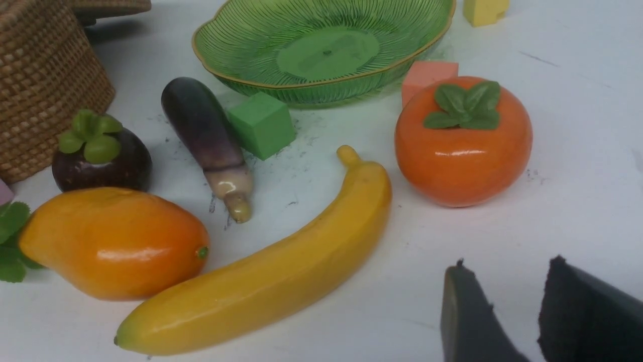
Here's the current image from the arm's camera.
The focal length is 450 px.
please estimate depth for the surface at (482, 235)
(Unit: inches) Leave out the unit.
10.9
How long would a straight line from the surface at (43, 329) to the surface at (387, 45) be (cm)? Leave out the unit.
37.5
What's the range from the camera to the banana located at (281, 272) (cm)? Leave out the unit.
23.0
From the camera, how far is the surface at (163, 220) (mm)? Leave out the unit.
250
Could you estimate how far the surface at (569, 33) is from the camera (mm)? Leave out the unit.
429
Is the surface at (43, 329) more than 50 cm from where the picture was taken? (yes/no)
No.
